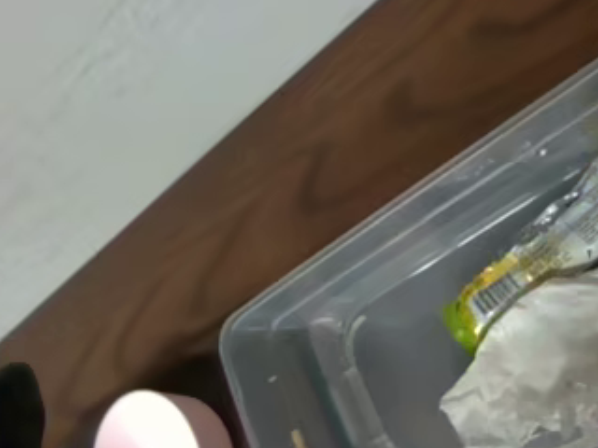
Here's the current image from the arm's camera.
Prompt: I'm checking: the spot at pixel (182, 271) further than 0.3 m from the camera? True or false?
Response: True

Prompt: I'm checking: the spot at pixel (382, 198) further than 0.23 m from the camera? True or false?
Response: True

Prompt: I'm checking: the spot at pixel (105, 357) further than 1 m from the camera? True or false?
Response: False

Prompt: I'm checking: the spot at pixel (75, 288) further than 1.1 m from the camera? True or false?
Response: False

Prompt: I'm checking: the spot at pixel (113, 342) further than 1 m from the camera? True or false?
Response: False

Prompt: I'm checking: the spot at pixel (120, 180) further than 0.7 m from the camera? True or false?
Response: False

